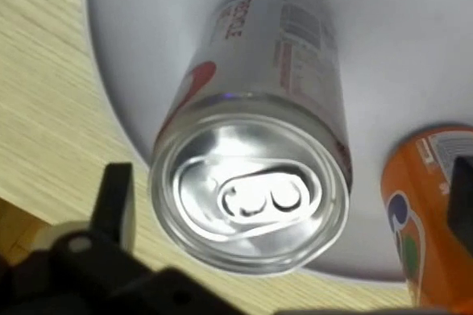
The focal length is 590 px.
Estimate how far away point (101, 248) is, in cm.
11.0
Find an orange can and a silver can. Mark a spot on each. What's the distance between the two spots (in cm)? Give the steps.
Orange can: pixel (450, 283), depth ≈ 18.8 cm
Silver can: pixel (250, 180), depth ≈ 15.6 cm
Offset across the image ≈ 7.7 cm
Depth offset = 18.8 - 15.6 = 3.2 cm
Total distance = √(offset across the image² + depth offset²) = √(7.7² + 3.2²) = 8.3 cm
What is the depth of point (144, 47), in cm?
25.0
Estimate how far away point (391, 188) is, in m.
0.249
